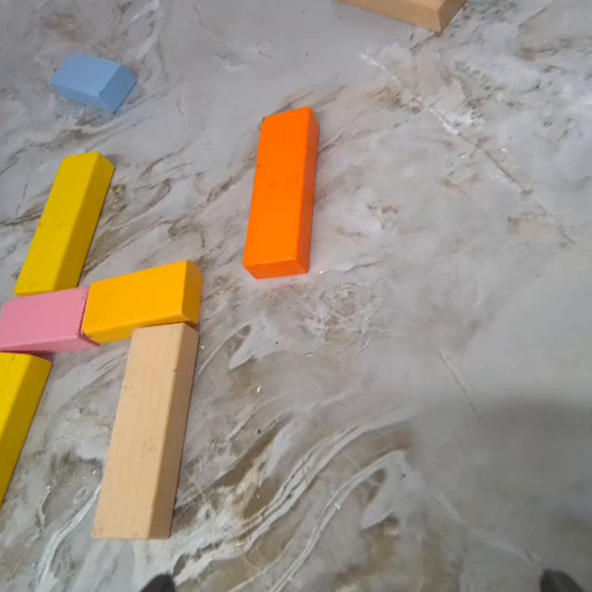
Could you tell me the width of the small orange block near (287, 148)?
Probably around 3.2 centimetres.
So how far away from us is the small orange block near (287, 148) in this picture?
Approximately 24.9 centimetres.
